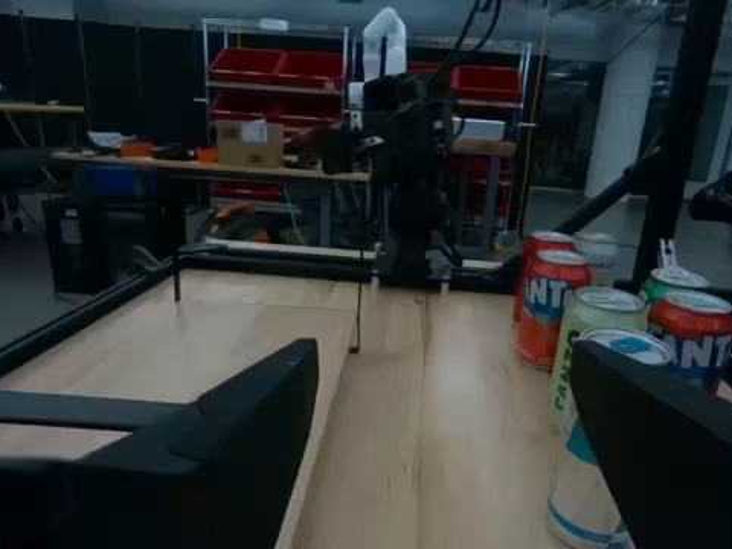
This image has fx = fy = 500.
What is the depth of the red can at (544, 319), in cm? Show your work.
Actual size ~ 12.3 cm
Edges: (530, 360), (568, 252)
Apparent size = sqrt((568 - 530)**2 + (360 - 252)**2) = 114 px
Distance = focal length * actual size / apparent size = 500 * 12.3 / 114 = 53.9 cm
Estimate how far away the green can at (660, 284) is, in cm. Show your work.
Actual size ~ 5.3 cm
Edges: (641, 290), (695, 274)
Apparent size = sqrt((695 - 641)**2 + (290 - 274)**2) = 56 px
Distance = focal length * actual size / apparent size = 500 * 5.3 / 56 = 47.3 cm
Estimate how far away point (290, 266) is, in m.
0.786
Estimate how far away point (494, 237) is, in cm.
363.9
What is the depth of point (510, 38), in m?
4.060
